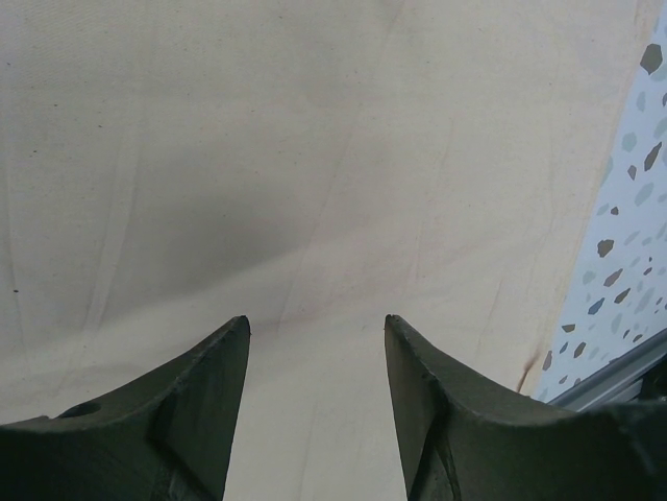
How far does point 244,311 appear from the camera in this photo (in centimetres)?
18.8

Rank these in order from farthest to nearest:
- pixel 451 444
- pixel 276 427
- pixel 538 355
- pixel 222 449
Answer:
pixel 538 355, pixel 276 427, pixel 222 449, pixel 451 444

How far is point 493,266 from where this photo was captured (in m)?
0.25

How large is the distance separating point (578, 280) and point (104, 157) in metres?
0.31

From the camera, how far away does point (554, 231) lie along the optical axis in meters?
0.26

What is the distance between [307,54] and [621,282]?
0.32 meters

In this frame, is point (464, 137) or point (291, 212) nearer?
point (291, 212)

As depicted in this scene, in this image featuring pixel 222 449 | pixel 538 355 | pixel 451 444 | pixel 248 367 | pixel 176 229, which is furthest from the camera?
pixel 538 355

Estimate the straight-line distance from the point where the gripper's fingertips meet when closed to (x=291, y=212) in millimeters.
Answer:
54

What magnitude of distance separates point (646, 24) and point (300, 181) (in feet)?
0.71

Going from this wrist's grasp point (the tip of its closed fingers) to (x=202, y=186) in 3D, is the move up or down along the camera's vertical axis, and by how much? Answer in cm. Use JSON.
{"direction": "up", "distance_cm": 5.1}

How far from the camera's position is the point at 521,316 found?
282 mm

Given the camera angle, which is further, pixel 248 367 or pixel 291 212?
pixel 248 367

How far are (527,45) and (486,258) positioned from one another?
0.375ft

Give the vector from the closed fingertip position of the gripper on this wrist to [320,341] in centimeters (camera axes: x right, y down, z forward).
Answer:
(-0.2, 2.2, 6.6)

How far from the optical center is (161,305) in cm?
17.0

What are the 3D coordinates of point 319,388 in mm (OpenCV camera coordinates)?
(-12, 75, 227)

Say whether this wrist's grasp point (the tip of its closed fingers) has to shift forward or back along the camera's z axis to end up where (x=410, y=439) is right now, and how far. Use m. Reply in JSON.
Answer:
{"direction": "back", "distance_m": 0.046}

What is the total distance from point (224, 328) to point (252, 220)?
58mm

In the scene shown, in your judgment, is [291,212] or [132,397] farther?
[291,212]

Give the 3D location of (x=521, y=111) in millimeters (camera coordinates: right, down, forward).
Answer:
(95, -75, 211)

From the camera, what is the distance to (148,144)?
0.15m

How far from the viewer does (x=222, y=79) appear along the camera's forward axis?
14.7cm

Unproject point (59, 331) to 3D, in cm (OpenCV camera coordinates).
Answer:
(-11.0, 3.0, 15.7)

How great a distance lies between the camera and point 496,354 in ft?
0.94

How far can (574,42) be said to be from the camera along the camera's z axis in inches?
8.20

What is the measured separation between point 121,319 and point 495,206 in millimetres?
197
